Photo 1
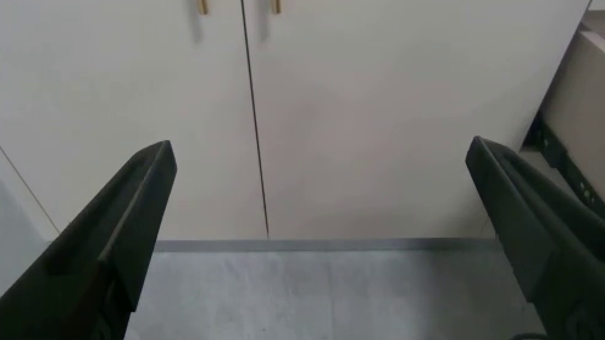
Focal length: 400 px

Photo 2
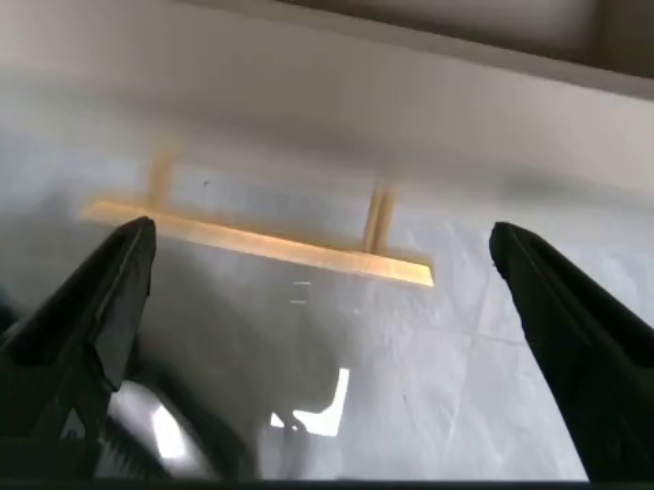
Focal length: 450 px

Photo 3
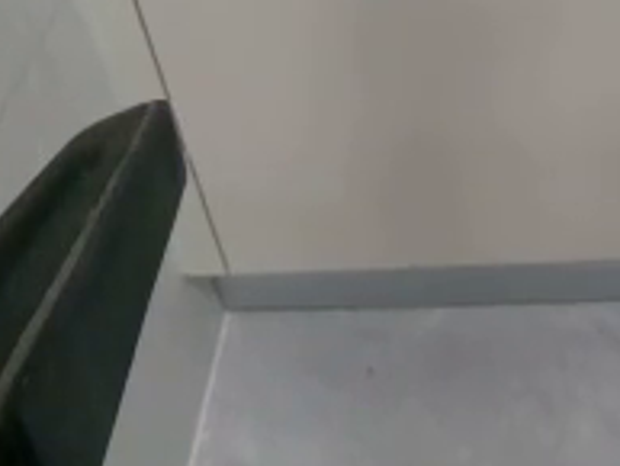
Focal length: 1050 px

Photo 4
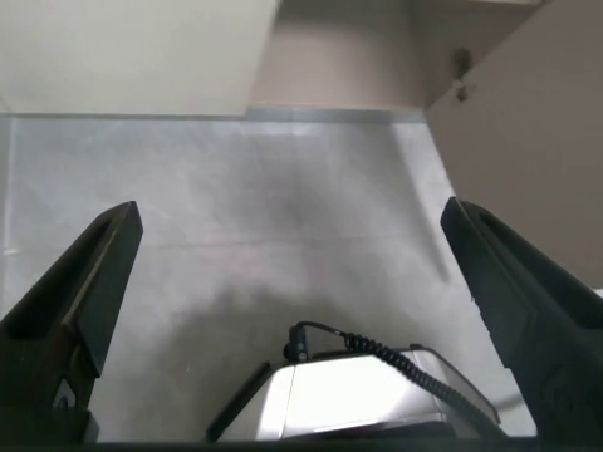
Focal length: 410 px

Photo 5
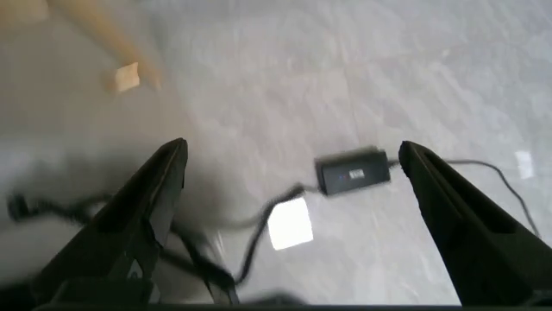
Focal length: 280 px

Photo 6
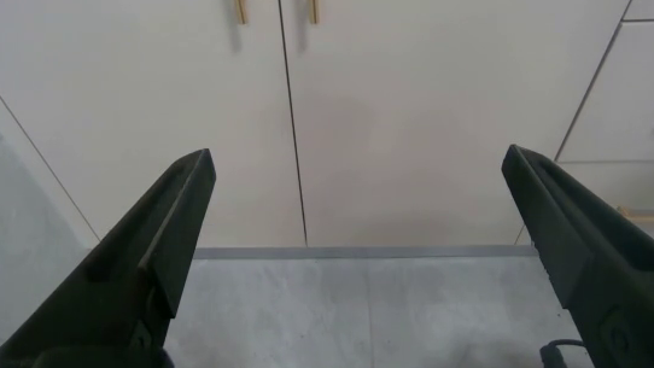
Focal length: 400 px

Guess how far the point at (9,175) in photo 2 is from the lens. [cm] 56.7 cm
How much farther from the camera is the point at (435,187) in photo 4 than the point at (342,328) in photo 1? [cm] 24.1 cm
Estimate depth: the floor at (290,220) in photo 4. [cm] 84.0 cm
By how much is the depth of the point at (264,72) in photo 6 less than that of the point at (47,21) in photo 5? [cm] 21.6 cm
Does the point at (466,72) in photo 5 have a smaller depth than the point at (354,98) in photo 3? Nope
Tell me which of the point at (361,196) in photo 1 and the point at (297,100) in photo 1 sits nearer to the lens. The point at (297,100) in photo 1
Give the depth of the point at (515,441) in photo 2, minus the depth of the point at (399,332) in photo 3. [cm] -26.7 cm
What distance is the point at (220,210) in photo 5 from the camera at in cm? 78.7 cm
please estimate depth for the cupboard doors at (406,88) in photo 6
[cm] 51.3 cm
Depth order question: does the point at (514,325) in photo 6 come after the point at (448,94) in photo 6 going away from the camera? Yep
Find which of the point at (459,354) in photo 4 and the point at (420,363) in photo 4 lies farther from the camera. The point at (459,354) in photo 4
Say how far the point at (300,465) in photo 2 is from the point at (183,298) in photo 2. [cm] 29.2 cm
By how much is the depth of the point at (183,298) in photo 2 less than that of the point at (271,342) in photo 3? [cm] 31.7 cm
